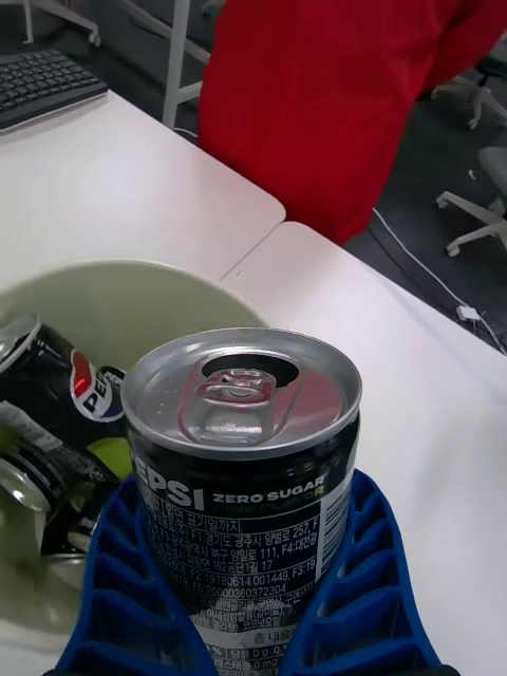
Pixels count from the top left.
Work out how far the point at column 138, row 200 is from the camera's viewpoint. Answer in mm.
635
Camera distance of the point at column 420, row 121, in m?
2.998
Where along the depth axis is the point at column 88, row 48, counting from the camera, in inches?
95.0
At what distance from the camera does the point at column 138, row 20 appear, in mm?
2707
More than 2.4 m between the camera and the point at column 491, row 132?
Yes.
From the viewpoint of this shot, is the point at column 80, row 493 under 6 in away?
No.
